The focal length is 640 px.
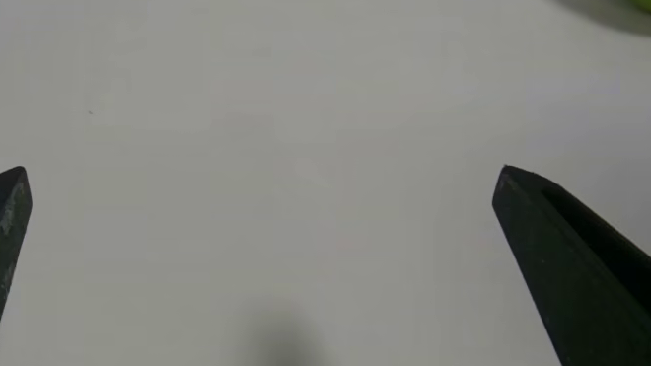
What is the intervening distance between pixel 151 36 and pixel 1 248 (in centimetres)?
24.0

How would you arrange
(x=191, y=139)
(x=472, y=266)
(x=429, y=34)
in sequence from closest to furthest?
(x=472, y=266) → (x=191, y=139) → (x=429, y=34)

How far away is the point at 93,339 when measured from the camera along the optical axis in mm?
197

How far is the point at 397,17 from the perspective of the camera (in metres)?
0.335

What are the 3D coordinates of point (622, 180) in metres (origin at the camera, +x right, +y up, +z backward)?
(0.109, 0.001, -0.262)

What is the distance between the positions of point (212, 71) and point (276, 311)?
0.442ft

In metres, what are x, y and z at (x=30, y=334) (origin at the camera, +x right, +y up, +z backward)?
(-0.097, -0.050, -0.196)

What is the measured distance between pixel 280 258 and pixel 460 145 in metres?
0.092

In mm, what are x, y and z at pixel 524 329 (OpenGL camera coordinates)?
(61, -46, -213)

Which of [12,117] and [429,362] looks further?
[12,117]

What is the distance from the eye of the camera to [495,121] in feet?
0.923

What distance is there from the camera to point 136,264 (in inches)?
8.61

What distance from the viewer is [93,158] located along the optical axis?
0.254m

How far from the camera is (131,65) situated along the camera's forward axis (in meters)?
0.298

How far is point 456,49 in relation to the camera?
31.7 cm

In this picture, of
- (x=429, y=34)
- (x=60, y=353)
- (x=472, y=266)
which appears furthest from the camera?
(x=429, y=34)

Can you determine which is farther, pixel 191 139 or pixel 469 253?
pixel 191 139

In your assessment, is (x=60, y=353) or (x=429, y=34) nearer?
(x=60, y=353)

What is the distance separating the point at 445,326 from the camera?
0.212 m

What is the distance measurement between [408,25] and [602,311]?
253 millimetres

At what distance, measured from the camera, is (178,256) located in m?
0.222

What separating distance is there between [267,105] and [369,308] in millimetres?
109

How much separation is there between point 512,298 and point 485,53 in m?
0.136
